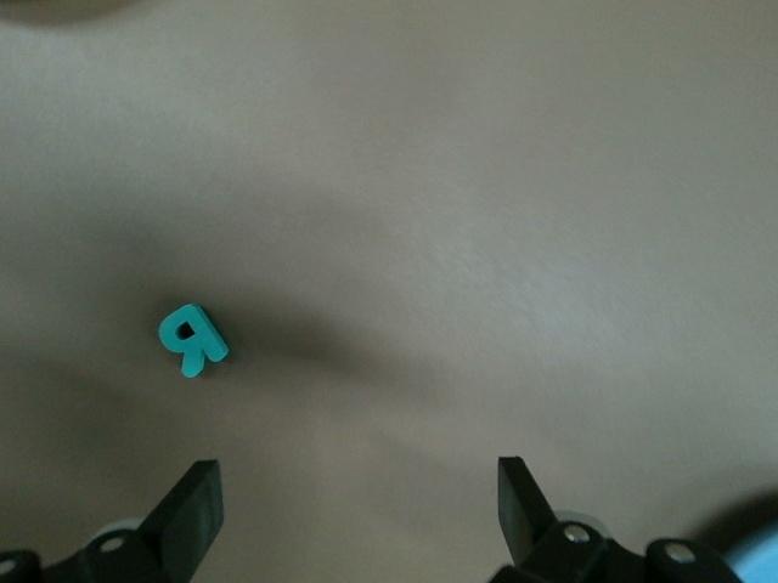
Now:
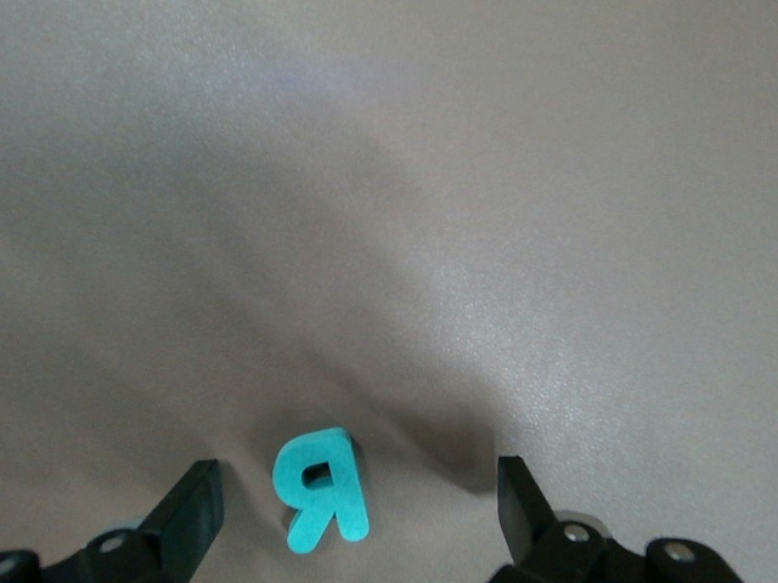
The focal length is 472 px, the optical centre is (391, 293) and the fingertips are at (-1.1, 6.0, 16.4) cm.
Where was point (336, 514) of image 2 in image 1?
[203, 349]
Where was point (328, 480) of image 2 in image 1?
[192, 331]
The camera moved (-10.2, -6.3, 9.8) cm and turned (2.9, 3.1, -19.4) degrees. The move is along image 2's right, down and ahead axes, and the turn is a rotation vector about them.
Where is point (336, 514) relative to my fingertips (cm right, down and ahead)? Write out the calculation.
Same point in image 1: (203, 349)
Lens distortion: small
With the camera's turn undone = (203, 349) rotated by (-2.9, -3.1, 19.4) degrees = (160, 303)
Disparity in y = 303 - 514 = -211 px
Pixels from centre = 303 - 293 = 10 px
Depth = (focal length * move down - pixels from centre * move ahead) / disparity = (472 * (-6.3) - 10 * 9.8) / (-211) = (-2973.6 - 98) / (-211) = -3071.6 / (-211) = 14.6 cm
Right of the camera = (x - centre x) * depth / focal length = (336 - 391) * 14.6 / 472 = -1.7 cm
Down from the camera = (y - centre y) * depth / focal length = (514 - 293) * 14.6 / 472 = 6.8 cm
From the fingertips = (right, down, depth) - fingertips = (-1.7, 6.8, 14.6) - (-1.1, 6.0, 16.4) = (-0.6, 0.8, -1.8) cm
If I closed now, would that point be between the fingertips? yes
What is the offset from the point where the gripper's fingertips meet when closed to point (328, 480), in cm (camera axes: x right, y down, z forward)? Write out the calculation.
Same point in image 1: (192, 331)
Lens distortion: small
With the camera's turn undone = (192, 331) rotated by (-2.9, -3.1, 19.4) degrees = (156, 281)
Disparity in y = 281 - 480 = -199 px
Pixels from centre = 281 - 293 = -12 px
Depth = (focal length * move down - pixels from centre * move ahead) / disparity = (472 * (-6.3) - (-12) * 9.8) / (-199) = (-2973.6 - (-117.6)) / (-199) = -2856 / (-199) = 14.4 cm
Right of the camera = (x - centre x) * depth / focal length = (328 - 391) * 14.4 / 472 = -1.9 cm
Down from the camera = (y - centre y) * depth / focal length = (480 - 293) * 14.4 / 472 = 5.7 cm
From the fingertips = (right, down, depth) - fingertips = (-1.9, 5.7, 14.4) - (-1.1, 6.0, 16.4) = (-0.8, -0.3, -2.0) cm
If I closed now, would that point be between the fingertips? yes
